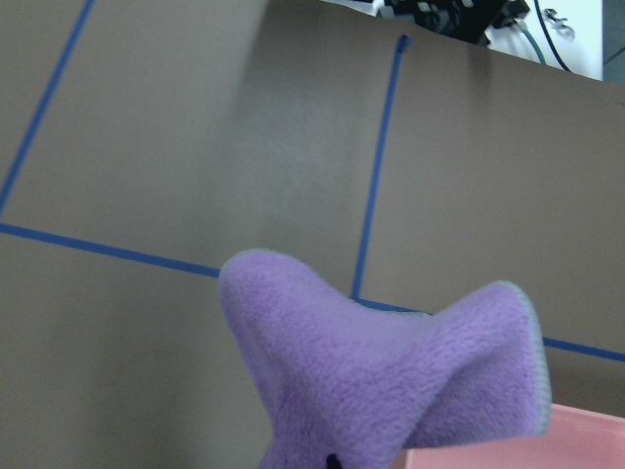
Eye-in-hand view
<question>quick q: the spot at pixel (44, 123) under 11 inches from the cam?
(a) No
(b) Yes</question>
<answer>a</answer>
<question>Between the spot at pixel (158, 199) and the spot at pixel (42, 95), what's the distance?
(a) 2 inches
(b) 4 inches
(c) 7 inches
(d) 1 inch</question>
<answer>c</answer>
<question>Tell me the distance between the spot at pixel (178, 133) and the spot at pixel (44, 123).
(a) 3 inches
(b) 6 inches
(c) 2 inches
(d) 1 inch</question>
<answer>b</answer>
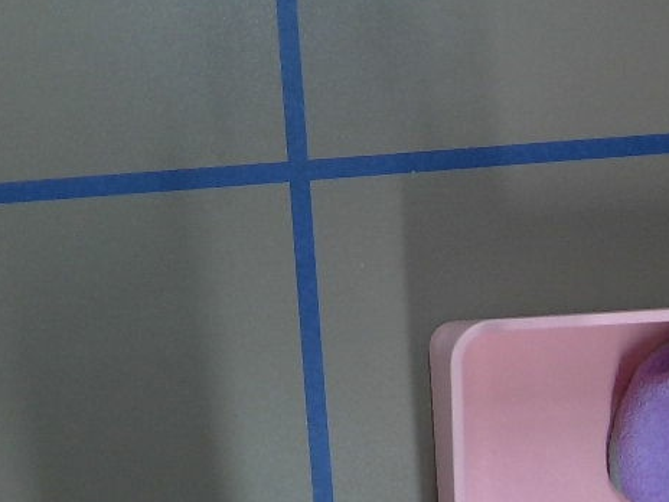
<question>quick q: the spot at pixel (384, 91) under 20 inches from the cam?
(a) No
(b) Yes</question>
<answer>b</answer>
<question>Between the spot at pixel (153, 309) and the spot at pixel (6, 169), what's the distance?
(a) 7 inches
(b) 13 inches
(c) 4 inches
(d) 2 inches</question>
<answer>c</answer>
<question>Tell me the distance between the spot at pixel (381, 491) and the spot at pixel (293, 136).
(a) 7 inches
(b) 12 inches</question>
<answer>a</answer>
